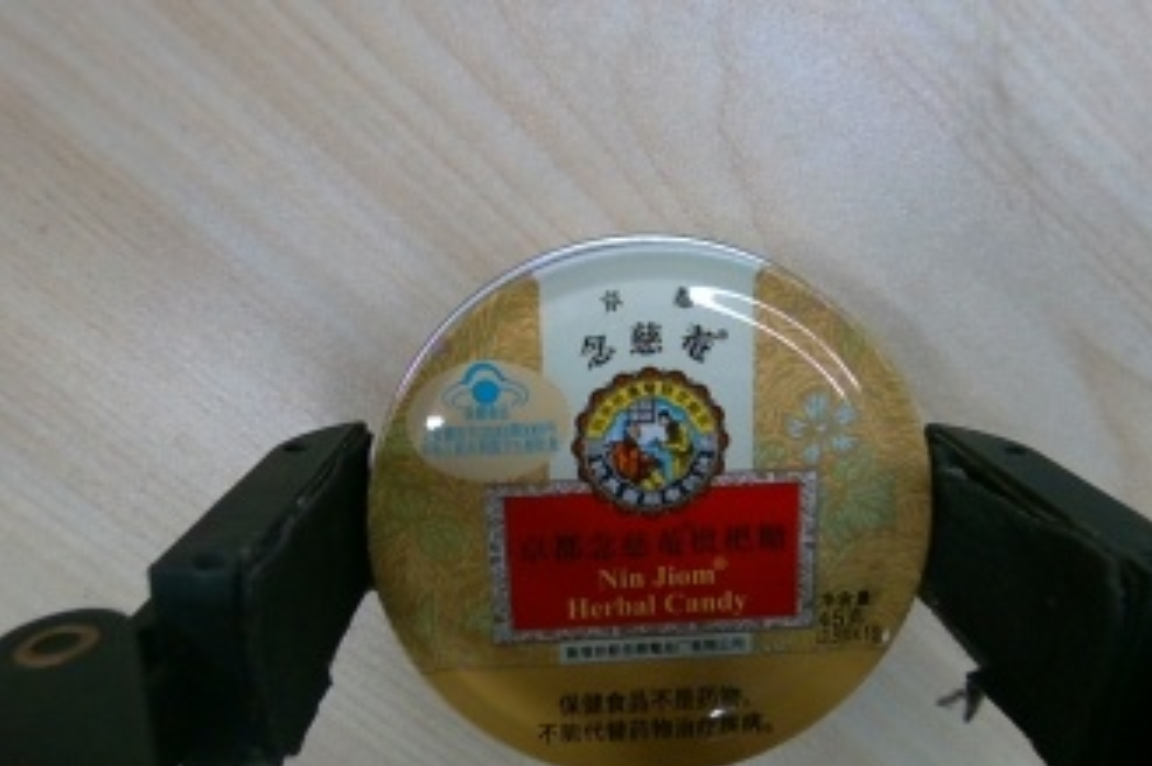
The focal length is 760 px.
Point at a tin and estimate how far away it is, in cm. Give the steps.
Pixel: (646, 403)
Edges: (372, 507), (929, 507)
Apparent size = 929 - 372 = 557 px
Actual size: about 5.7 cm
Depth = focal length * actual size / apparent size = 760 * 5.7 / 557 = 7.8 cm
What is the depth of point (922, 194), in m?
0.11
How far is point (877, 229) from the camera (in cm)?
10.8
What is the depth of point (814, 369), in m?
0.07
